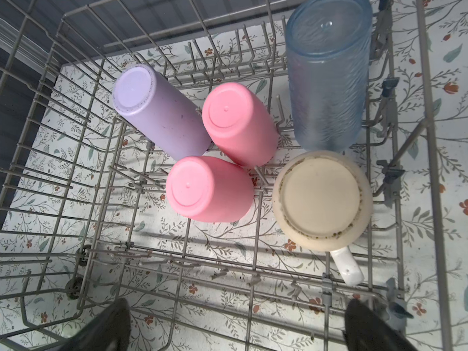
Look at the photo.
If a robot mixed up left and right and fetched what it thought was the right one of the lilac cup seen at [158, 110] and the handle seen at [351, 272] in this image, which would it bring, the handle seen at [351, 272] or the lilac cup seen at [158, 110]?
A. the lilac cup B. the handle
A
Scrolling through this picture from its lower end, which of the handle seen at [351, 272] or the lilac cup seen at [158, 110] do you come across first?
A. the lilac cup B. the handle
B
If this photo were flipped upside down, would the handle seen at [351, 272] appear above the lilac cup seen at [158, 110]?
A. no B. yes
B
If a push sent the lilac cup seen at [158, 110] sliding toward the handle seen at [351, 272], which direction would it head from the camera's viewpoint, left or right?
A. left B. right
B
